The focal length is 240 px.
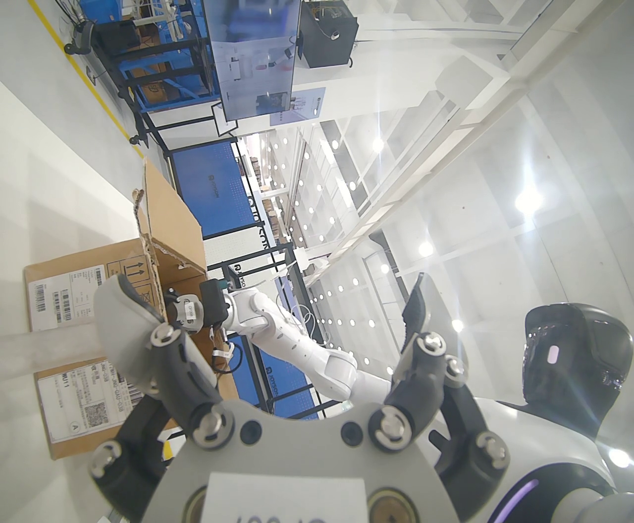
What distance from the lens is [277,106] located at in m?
2.845

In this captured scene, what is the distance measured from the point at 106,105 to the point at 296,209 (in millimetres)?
4449

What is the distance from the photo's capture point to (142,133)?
2.605m

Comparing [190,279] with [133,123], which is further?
[133,123]

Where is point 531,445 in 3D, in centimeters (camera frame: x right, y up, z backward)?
(33.6, -26.5, -31.2)

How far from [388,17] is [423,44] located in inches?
25.94

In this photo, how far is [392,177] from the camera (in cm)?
532.0

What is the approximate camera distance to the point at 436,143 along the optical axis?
4.458 metres

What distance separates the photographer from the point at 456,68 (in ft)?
11.714

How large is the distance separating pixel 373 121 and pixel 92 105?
4.762 m

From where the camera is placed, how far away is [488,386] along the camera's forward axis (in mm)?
4785

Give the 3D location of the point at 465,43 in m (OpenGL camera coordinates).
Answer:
(2.487, 3.404, -3.308)

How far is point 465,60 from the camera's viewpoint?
3.400m

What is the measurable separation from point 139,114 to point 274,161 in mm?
3402

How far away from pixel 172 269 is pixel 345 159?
5811 mm

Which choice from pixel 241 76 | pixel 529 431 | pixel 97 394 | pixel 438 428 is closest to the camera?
pixel 97 394

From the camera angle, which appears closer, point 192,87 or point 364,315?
point 192,87

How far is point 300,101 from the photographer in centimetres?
345.8

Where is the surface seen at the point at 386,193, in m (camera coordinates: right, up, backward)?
(1.916, 1.656, -5.387)

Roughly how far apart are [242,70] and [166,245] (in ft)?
8.911

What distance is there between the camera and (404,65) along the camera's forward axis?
136.81 inches

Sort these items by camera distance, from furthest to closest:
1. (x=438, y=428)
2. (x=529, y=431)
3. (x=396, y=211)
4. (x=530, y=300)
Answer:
(x=396, y=211)
(x=530, y=300)
(x=438, y=428)
(x=529, y=431)

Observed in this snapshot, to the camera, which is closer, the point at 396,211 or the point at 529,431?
the point at 529,431
